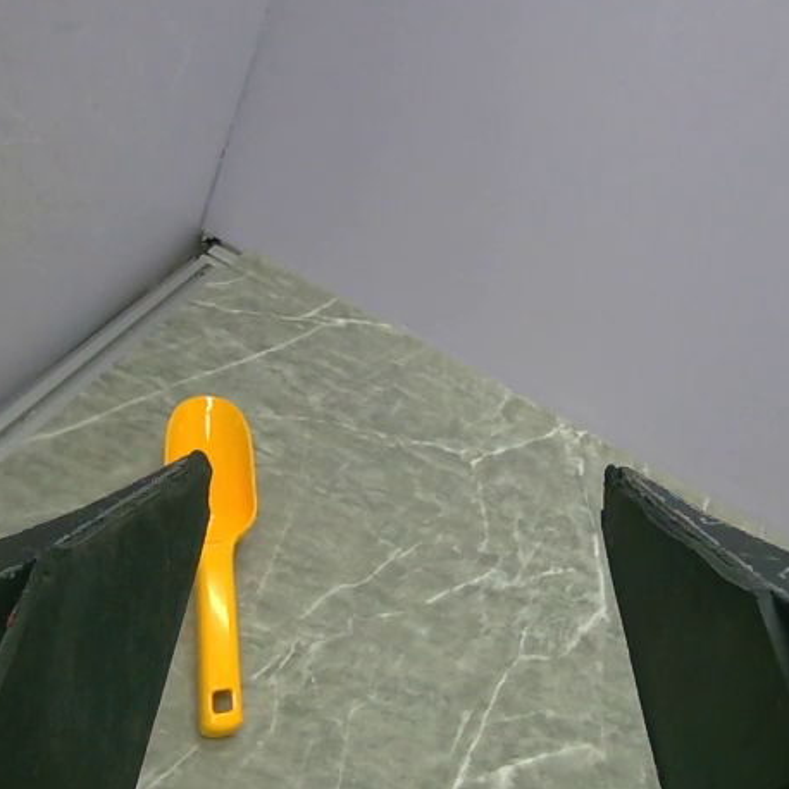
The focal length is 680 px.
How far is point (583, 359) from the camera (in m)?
0.766
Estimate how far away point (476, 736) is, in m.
0.455
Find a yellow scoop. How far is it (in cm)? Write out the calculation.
Pixel: (207, 422)
Endpoints: (203, 396), (236, 728)
Size in pixels = sqrt((236 - 203)**2 + (728 - 396)**2) = 334 px
Actual size ~ 21.9 cm
Depth = focal length * actual size / size in pixels = 680 * 21.9 / 334 = 44.6 cm
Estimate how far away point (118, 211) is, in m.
0.551
